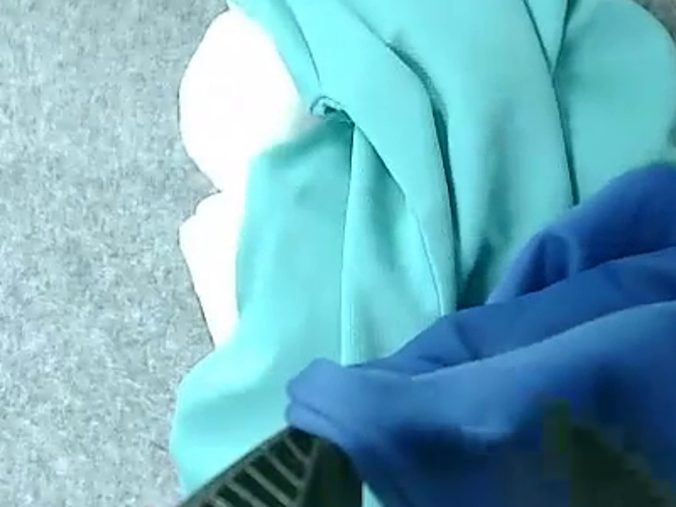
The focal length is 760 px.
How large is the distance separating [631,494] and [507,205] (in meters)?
0.137

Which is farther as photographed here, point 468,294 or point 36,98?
point 36,98

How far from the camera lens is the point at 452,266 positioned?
0.216 m

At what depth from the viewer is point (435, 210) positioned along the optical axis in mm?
219

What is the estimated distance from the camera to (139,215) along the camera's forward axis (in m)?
0.350

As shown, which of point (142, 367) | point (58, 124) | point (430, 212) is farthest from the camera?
point (58, 124)

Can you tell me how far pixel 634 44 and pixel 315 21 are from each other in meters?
0.102

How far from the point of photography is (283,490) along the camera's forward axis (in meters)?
0.106

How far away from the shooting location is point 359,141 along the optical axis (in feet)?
0.766

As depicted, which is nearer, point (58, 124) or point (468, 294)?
point (468, 294)

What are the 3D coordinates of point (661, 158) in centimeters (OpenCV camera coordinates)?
(10.2, -3.0, 23.4)

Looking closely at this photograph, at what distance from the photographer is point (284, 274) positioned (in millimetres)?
240

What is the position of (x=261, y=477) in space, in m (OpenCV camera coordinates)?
(-0.011, 0.032, 0.109)

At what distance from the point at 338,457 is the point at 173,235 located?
236 millimetres

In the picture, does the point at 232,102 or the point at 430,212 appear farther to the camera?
the point at 232,102

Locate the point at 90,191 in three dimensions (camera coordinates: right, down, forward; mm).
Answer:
(-113, -28, 364)

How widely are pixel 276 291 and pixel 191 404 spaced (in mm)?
54

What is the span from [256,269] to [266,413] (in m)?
0.047

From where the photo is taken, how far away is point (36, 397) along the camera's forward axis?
36.4 cm

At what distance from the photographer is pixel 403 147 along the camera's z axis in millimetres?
226

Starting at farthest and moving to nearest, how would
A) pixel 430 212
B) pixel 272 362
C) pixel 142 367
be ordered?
pixel 142 367
pixel 272 362
pixel 430 212

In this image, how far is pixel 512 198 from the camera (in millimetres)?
227

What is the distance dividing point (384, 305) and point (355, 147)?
0.049 meters
